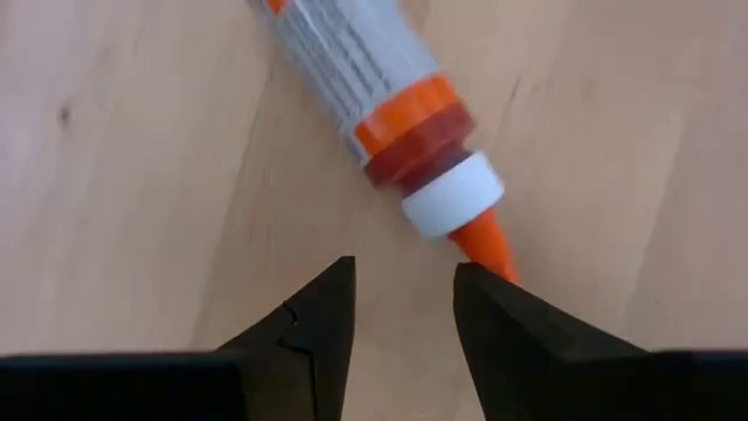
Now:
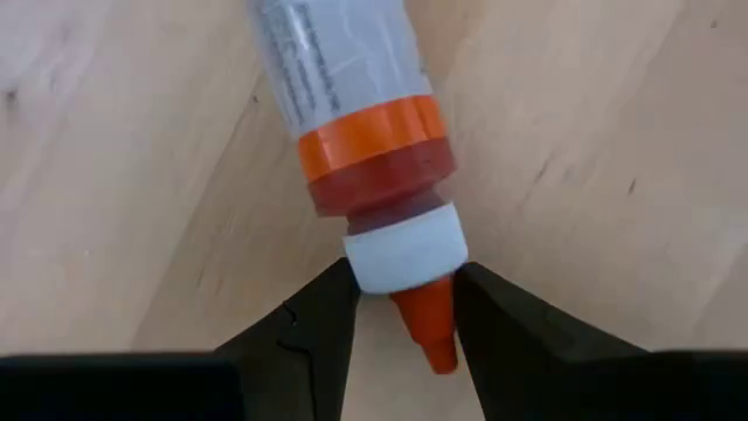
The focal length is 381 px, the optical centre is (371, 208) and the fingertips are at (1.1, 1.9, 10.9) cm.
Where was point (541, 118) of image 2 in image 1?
[503, 51]
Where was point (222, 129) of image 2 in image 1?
[247, 116]
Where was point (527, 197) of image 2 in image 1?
[507, 115]
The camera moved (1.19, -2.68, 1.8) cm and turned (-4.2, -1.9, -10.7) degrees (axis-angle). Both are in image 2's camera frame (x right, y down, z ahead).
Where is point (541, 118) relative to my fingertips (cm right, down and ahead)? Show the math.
Same point in image 1: (503, 51)
Lens distortion: small
Corrected for the turn = (503, 51) rotated by (4.2, 1.9, 10.7) degrees = (553, 45)
Disparity in y = 45 - 118 = -73 px
Pixels from centre = 45 - 208 = -163 px
Depth = (focal length × move down - pixels from centre × move ahead) / disparity = (381 × (-2.68) - (-163) × 1.8) / (-73) = (-1021.08 - (-293.4)) / (-73) = -727.68 / (-73) = 10.0 cm
Right of the camera = (x - centre x) × depth / focal length = (541 - 371) × 10.0 / 381 = 4.5 cm
Down from the camera = (y - centre y) × depth / focal length = (118 - 208) × 10.0 / 381 = -2.4 cm
From the fingertips = (right, down, depth) - fingertips = (4.5, -2.4, 10.0) - (1.1, 1.9, 10.9) = (3.4, -4.3, -0.9) cm
Is that point where the fingertips would close? no
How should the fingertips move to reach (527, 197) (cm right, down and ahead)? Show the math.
Same point in image 1: (507, 115)
Lens distortion: small
Corrected for the turn = (507, 115) rotated by (4.2, 1.9, 10.7) degrees = (542, 113)
Disparity in y = 113 - 197 = -84 px
Pixels from centre = 113 - 208 = -95 px
Depth = (focal length × move down - pixels from centre × move ahead) / disparity = (381 × (-2.68) - (-95) × 1.8) / (-84) = (-1021.08 - (-171)) / (-84) = -850.08 / (-84) = 10.1 cm
Right of the camera = (x - centre x) × depth / focal length = (527 - 371) × 10.1 / 381 = 4.1 cm
Down from the camera = (y - centre y) × depth / focal length = (197 - 208) × 10.1 / 381 = -0.3 cm
From the fingertips = (right, down, depth) - fingertips = (4.1, -0.3, 10.1) - (1.1, 1.9, 10.9) = (3.0, -2.2, -0.8) cm
Is that point where the fingertips would close? no
